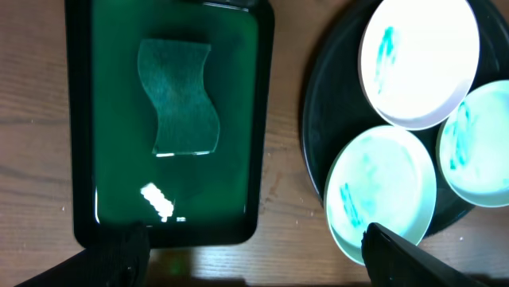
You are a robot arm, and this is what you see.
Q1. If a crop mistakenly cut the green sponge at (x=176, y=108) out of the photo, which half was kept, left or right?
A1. Right

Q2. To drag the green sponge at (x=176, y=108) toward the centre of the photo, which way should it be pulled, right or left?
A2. Right

